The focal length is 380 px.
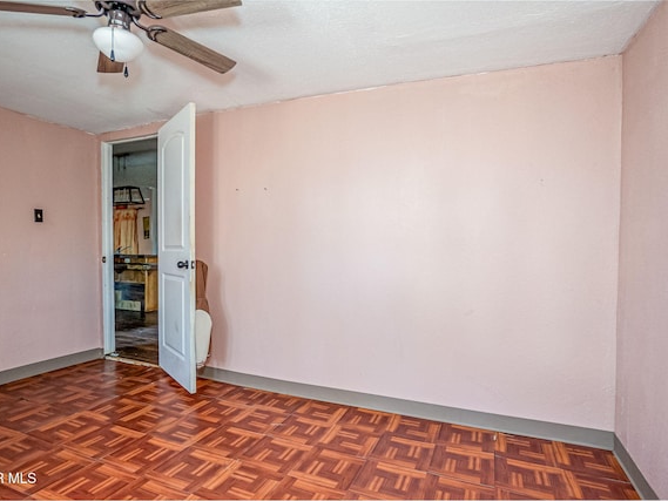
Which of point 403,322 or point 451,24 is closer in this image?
point 451,24

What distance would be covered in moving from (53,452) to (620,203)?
3.31 meters

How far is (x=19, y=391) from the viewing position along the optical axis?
9.48 ft

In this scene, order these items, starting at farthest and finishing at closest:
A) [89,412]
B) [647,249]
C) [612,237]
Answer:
[89,412] > [612,237] > [647,249]

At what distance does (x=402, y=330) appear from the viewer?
2.54 meters

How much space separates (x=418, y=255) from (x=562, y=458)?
1330 millimetres

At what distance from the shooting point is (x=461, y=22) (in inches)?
72.3

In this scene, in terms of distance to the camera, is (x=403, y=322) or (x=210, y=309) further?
(x=210, y=309)

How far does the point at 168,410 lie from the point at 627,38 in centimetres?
341

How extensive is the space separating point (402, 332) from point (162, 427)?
1.60m

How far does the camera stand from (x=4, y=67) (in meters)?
2.31

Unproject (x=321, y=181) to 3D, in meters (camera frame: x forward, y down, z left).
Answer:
(2.76, -0.50, 0.09)

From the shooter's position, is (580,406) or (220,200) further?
(220,200)

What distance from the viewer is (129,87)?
2625mm

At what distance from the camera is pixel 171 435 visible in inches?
87.3

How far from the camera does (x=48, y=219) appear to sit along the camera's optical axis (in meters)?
3.40

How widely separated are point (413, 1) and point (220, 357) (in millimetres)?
2765

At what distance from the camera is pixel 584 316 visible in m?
2.17

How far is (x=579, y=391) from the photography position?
217 cm

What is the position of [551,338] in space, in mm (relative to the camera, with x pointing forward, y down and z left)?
(2225, 506, -1248)

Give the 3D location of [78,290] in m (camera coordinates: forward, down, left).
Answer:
(3.65, 0.38, 2.45)

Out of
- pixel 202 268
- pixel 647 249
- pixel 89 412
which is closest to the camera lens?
pixel 647 249

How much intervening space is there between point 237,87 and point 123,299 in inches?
193
